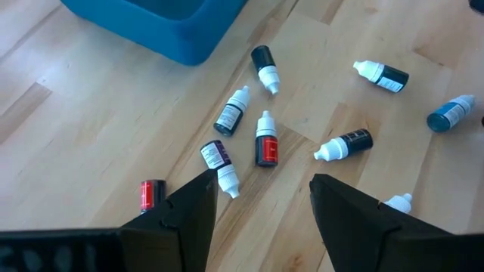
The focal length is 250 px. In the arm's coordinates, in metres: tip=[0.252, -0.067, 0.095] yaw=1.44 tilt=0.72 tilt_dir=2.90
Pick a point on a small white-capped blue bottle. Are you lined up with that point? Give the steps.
Small white-capped blue bottle: pixel (442, 119)
Going straight down, the gripper lands at: (245, 205)
Offset right in the image ~ 0.175 m
Offset up in the image ~ 0.070 m
Image right, in the arm's axes = (cos(yaw), sin(yaw)) = (cos(1.44), sin(1.44)) = (0.130, 0.991)
Image up, in the arm's axes = (-sin(yaw), cos(yaw)) = (-0.991, 0.130)
Move = offset right * image right + offset up * image up = 0.175 * (0.130, 0.991) + 0.070 * (-0.991, 0.130) = (-0.047, 0.183) m
Target = tip + move = (0.252, -0.067) + (-0.047, 0.183) = (0.205, 0.116) m
Distance to move = sqrt((-0.047)**2 + 0.183**2) = 0.189 m
Lined up (within 0.02 m)? 0.189 >= 0.02, so no
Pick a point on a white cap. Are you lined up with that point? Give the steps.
White cap: pixel (266, 124)
Going straight down, the gripper lands at: (245, 205)
Offset right in the image ~ 0.018 m
Offset up in the image ~ 0.066 m
Image right, in the arm's axes = (cos(yaw), sin(yaw)) = (cos(1.44), sin(1.44)) = (0.130, 0.991)
Image up, in the arm's axes = (-sin(yaw), cos(yaw)) = (-0.991, 0.130)
Move = offset right * image right + offset up * image up = 0.018 * (0.130, 0.991) + 0.066 * (-0.991, 0.130) = (-0.063, 0.026) m
Target = tip + move = (0.252, -0.067) + (-0.063, 0.026) = (0.189, -0.041) m
Distance to move = sqrt((-0.063)**2 + 0.026**2) = 0.068 m
Lined up (within 0.02 m)? 0.068 >= 0.02, so no
